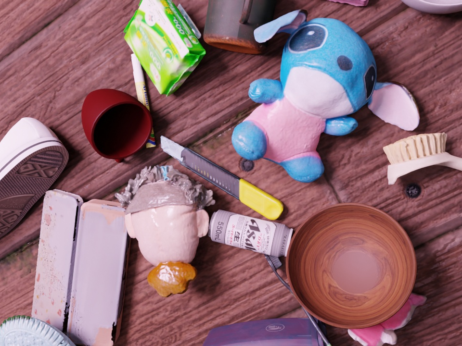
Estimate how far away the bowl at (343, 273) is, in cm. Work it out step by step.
Edges: (285, 266), (416, 266)
True span: about 16.0 cm
Span in the image = 416 - 285 = 131 px
Focal length: about 440 px
Distance from the camera = focal length * true span / span in the image = 440 * 16.0 / 131 = 53.7 cm
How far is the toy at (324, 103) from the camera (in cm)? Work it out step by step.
Edges: (237, 125), (418, 125)
True span: about 21.9 cm
Span in the image = 418 - 237 = 181 px
Distance from the camera = focal length * true span / span in the image = 440 * 21.9 / 181 = 53.2 cm
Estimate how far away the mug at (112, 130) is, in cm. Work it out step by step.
Edges: (116, 89), (116, 161)
True span: about 10.0 cm
Span in the image = 161 - 89 = 72 px
Distance from the camera = focal length * true span / span in the image = 440 * 10.0 / 72 = 61.1 cm
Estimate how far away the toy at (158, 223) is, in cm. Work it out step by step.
Edges: (164, 165), (164, 296)
True span: about 17.4 cm
Span in the image = 296 - 165 = 131 px
Distance from the camera = focal length * true span / span in the image = 440 * 17.4 / 131 = 58.4 cm
